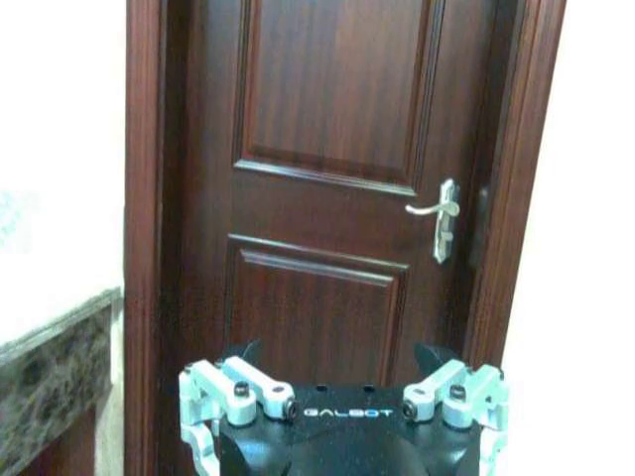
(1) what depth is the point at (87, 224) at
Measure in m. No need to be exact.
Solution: Close to 0.73 meters.
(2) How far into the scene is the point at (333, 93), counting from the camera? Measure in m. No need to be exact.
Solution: Looks like 0.76 meters.
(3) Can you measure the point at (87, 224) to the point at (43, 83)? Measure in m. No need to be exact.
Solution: Best guess: 0.25 meters.
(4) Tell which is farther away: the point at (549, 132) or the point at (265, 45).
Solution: It would be the point at (265, 45).
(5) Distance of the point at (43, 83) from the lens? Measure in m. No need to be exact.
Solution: It's 0.72 meters away.
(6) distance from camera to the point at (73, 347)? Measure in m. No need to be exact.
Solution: About 0.64 meters from the camera.
